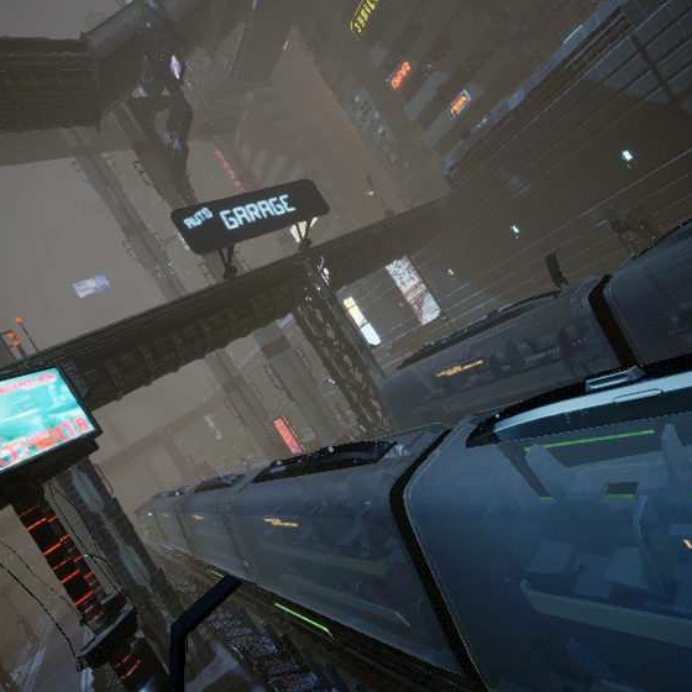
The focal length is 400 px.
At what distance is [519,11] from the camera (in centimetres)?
3184

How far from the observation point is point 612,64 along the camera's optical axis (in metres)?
20.1

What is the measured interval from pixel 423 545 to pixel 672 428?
315 centimetres

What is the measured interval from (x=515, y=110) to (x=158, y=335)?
2343 centimetres

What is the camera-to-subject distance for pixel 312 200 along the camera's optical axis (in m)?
19.7

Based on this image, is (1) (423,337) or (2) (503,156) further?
(1) (423,337)

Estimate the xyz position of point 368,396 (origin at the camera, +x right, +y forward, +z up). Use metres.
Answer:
(1.23, 22.05, -2.82)

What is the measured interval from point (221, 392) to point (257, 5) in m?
54.2

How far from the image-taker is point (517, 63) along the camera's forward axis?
31748mm

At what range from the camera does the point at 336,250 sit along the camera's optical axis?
2246cm

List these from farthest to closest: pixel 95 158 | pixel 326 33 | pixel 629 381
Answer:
pixel 326 33
pixel 95 158
pixel 629 381

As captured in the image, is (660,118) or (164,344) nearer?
(164,344)

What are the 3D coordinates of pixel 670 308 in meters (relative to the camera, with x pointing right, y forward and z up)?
(14.66, 18.52, 1.67)

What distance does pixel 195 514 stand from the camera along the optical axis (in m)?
15.2

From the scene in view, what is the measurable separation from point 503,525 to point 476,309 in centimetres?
2761

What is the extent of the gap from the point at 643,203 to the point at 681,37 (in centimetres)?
688

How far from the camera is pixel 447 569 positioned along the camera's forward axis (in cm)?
519

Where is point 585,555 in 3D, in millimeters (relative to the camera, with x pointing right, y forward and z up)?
(2895, 4840, -2552)

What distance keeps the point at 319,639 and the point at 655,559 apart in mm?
9494

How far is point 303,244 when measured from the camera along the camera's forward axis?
1992cm

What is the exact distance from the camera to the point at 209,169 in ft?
261

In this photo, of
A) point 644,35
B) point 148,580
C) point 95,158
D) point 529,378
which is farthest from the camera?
point 95,158

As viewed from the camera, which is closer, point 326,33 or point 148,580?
point 148,580
